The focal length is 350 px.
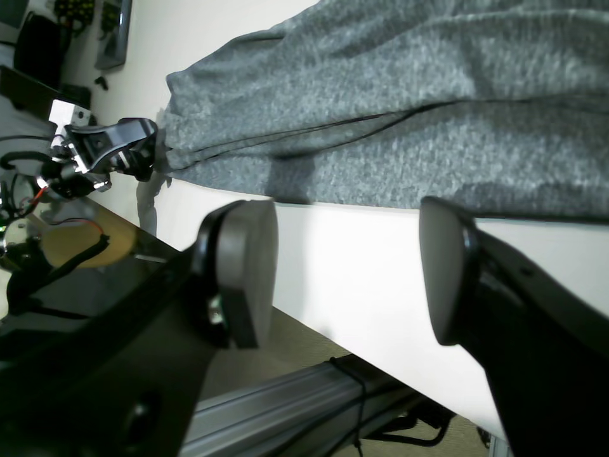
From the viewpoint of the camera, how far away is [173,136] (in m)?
0.46

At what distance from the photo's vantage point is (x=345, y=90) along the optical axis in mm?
239

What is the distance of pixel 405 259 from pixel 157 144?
1.340 feet

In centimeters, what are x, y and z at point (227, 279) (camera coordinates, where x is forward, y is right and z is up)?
(8.2, -1.7, -1.2)

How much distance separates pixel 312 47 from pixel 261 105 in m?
0.07

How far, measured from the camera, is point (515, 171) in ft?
0.54

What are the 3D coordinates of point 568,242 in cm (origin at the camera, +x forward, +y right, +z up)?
(15.1, 12.5, -0.7)

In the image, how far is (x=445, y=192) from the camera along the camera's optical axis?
0.637 ft

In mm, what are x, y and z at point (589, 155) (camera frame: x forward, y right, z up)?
(141, 127, 33)

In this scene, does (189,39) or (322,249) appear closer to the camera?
(322,249)

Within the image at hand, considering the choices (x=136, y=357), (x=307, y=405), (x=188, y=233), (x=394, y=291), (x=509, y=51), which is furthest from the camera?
(x=188, y=233)

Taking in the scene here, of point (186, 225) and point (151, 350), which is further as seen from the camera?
point (186, 225)

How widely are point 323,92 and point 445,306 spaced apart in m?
0.21

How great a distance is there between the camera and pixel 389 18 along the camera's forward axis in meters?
0.21

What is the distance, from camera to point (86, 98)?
0.76 meters

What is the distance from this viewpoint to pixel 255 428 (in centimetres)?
28.2

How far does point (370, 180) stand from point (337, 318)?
0.333 feet

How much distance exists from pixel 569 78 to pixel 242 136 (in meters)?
0.27

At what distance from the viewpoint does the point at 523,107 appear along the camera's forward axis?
0.16 m

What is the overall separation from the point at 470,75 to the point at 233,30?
0.30 metres

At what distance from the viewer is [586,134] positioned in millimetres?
142

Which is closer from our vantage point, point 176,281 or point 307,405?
point 176,281

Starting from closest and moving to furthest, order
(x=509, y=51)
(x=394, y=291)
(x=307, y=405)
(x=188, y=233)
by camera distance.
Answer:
(x=509, y=51), (x=394, y=291), (x=307, y=405), (x=188, y=233)
